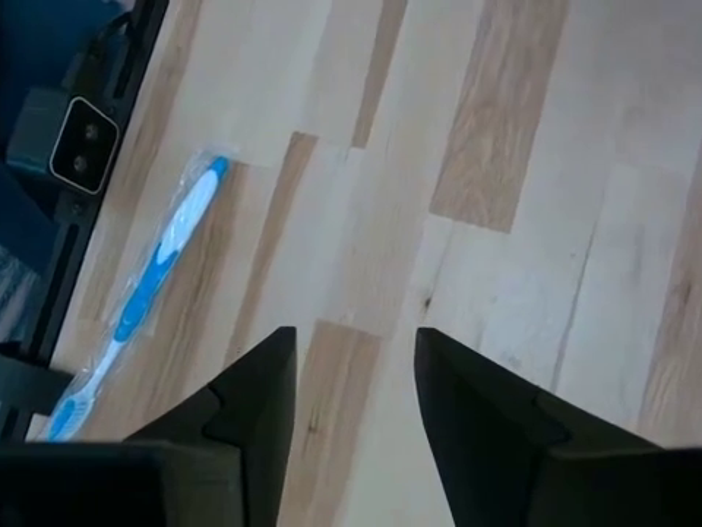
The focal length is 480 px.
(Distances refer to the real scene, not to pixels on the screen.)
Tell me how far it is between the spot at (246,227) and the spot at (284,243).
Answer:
2.4 cm
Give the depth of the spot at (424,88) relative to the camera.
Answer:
27.9 cm
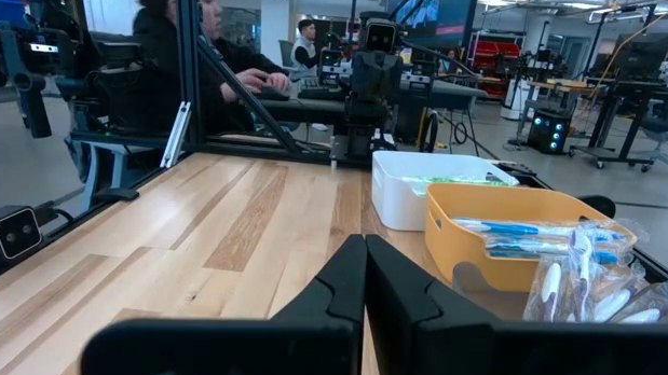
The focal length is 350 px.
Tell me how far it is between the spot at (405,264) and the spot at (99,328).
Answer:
32.3 cm
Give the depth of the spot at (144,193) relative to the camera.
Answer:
55.0 cm
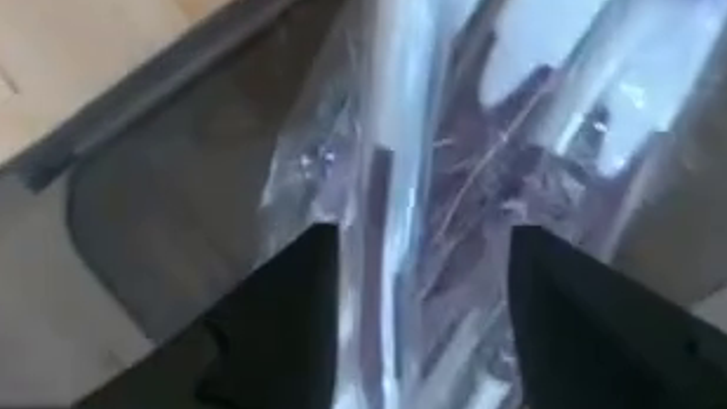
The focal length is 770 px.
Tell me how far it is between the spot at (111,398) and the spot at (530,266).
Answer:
5.3 cm
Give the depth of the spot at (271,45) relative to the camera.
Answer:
17.8 cm
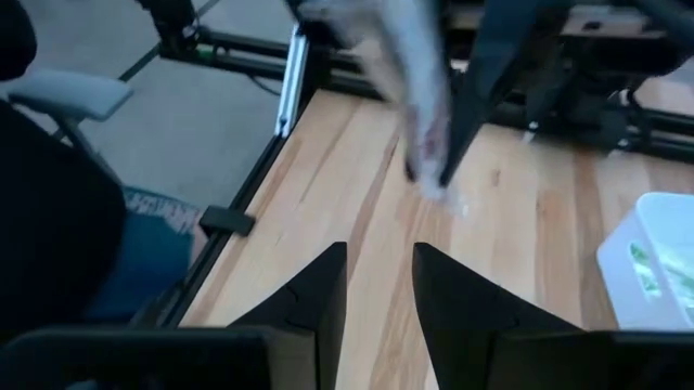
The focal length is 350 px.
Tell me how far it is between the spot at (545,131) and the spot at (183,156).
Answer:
157.1 cm
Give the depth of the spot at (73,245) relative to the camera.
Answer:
51.1 cm
